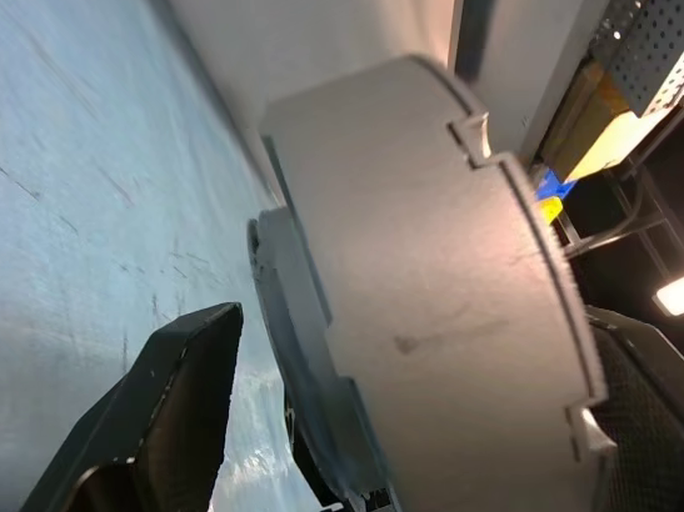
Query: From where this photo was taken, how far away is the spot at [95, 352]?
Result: roughly 17.5 centimeters
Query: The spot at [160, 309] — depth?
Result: roughly 24.3 centimeters
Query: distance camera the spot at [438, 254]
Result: roughly 6.4 centimeters
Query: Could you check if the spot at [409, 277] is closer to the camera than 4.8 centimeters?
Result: no
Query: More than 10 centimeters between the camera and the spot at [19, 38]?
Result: yes
